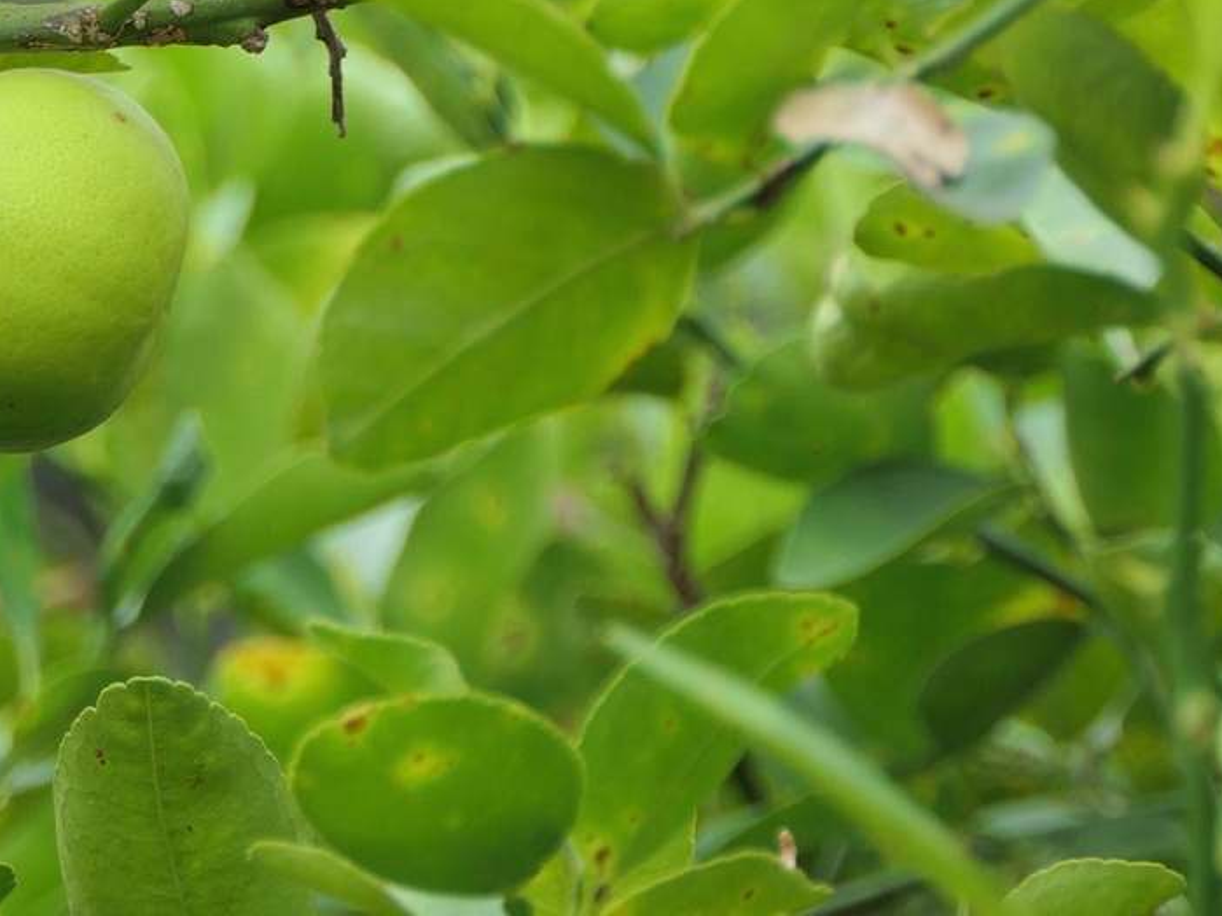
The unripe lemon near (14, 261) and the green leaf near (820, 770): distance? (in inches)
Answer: About 6.5 inches.
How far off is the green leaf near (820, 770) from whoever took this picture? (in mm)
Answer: About 320 millimeters.
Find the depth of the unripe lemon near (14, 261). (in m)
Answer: About 0.446 meters.
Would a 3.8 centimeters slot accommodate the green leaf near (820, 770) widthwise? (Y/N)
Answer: Y.
